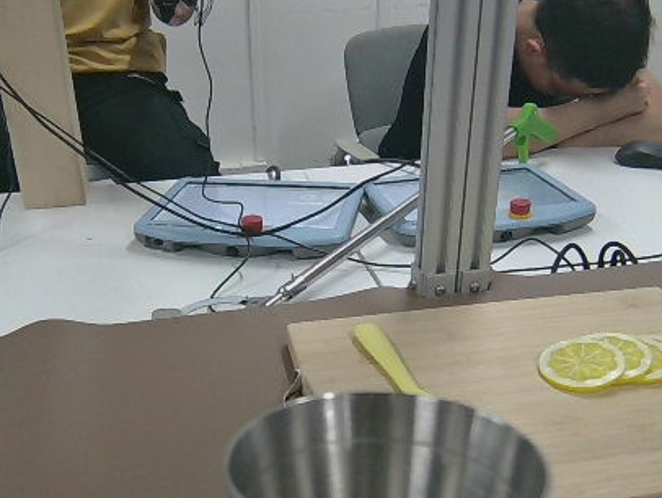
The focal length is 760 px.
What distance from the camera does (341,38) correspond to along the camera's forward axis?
99.37 inches

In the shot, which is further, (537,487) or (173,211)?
(173,211)

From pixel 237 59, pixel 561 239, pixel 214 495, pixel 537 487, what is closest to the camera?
pixel 537 487

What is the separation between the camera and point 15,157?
114.4cm

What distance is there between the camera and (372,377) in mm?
529

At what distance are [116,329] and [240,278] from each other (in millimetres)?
326

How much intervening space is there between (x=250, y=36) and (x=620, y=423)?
7.052 ft

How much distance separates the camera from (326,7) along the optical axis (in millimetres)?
2472

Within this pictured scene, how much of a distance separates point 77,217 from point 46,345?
0.579 meters

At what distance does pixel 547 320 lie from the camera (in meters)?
0.607

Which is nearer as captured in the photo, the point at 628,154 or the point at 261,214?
the point at 261,214

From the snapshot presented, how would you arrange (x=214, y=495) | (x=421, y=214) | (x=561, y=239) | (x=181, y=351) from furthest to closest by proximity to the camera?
1. (x=561, y=239)
2. (x=421, y=214)
3. (x=181, y=351)
4. (x=214, y=495)

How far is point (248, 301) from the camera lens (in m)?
0.868

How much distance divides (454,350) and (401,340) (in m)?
0.040

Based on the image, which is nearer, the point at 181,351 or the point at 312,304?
the point at 181,351

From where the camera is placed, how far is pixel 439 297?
0.662m

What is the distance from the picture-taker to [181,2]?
1.342 metres

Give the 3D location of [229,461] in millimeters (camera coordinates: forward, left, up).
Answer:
(210, 29, -60)

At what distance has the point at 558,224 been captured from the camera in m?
1.058

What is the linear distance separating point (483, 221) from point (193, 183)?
25.29 inches

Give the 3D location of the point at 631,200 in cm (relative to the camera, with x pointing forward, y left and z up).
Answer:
(120.0, -46.8, 7.5)

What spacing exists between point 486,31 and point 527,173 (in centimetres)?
66.2

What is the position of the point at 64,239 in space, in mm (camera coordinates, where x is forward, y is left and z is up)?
(1066, 376, 14)
